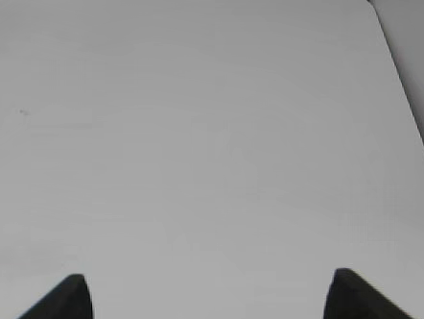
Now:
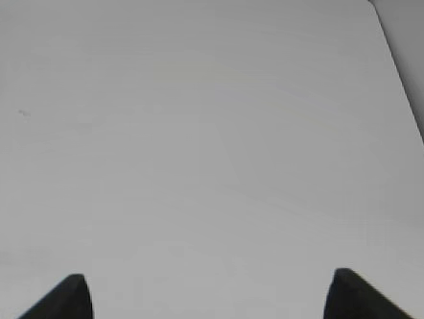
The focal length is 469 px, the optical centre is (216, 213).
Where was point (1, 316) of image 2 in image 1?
[2, 316]
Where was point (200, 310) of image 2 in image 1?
[201, 310]
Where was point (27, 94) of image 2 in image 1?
[27, 95]
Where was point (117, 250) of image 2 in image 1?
[118, 250]
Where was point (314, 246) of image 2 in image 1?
[314, 246]
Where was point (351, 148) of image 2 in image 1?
[351, 149]
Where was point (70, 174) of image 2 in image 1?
[71, 174]
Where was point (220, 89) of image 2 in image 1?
[220, 90]
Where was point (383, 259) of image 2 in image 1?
[382, 260]
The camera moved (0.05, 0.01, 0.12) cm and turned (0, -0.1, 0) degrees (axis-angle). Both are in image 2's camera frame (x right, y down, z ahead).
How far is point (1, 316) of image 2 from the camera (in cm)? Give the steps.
Same point in image 1: (2, 316)
Lens distortion: small
Without the rotation = (2, 316) rotated by (0, 0.1, 0) degrees = (3, 316)
Shift in x = 3 - 1 = 2 px, too small to triangulate
Estimated depth: about 33.0 cm
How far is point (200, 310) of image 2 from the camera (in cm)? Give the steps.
Same point in image 1: (201, 310)
Lens distortion: small
Without the rotation = (201, 310) rotated by (0, 0.1, 0) degrees = (202, 310)
Shift in x = 202 - 200 = 2 px, too small to triangulate
Estimated depth: about 35.1 cm
